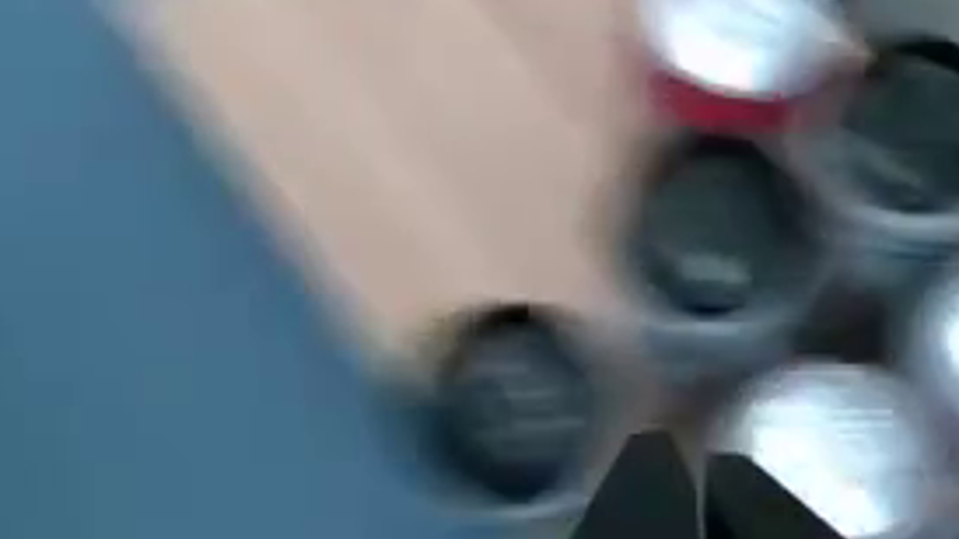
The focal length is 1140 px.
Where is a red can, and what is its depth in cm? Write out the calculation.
Position in the image: (743, 33)
Endpoints: (642, 35), (845, 35)
Apparent size = 845 - 642 = 203 px
Physical size ≈ 6.1 cm
Distance from the camera = focal length × physical size / apparent size = 1140 × 6.1 / 203 = 34.3 cm
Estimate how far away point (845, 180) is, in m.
0.32
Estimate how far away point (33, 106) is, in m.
0.56
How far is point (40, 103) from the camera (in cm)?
56.2
